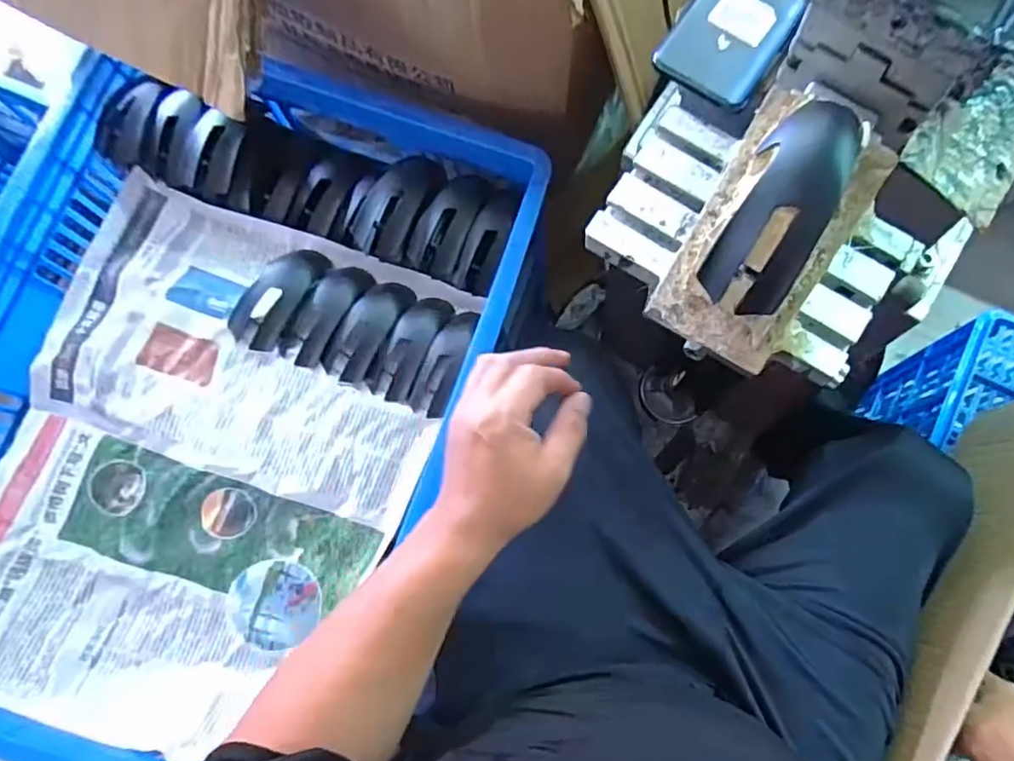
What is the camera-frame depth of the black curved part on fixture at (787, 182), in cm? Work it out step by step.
Edge pixels: (837, 102), (735, 313)
Real size across the view ≈ 13.2 cm
Size in the image = √((837 − 735)² + (313 − 102)²) = 234 px
Focal length ≈ 600 px
Distance = focal length × real size ÷ size in the image = 600 × 13.2 ÷ 234 = 33.8 cm
